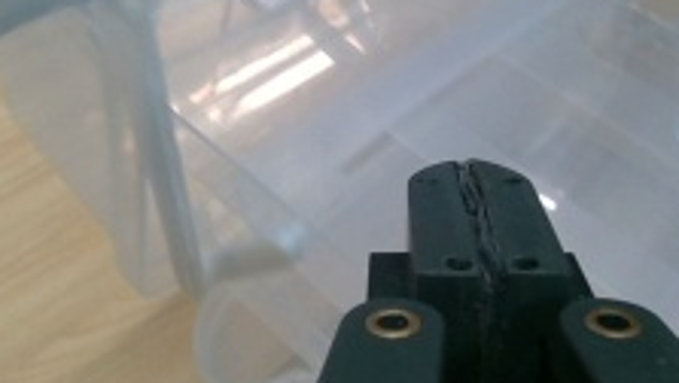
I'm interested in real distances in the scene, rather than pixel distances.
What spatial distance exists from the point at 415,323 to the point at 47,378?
0.987 feet

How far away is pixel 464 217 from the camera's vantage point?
94 mm

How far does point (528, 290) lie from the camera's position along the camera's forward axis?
0.08m

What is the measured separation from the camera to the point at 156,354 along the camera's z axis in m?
0.34

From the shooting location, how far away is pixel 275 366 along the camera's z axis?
333 millimetres

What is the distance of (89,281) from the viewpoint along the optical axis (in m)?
0.36

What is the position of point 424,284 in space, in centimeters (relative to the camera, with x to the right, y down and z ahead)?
(1.1, 1.1, 8.1)

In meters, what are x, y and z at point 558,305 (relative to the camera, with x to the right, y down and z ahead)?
(0.027, 0.014, 0.079)

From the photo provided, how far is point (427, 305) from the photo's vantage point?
0.251 ft

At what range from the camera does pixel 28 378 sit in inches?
12.83

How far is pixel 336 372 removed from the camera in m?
0.07

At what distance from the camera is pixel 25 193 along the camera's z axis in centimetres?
39.4

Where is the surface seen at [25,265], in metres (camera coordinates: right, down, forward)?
(-0.164, 0.039, 0.364)
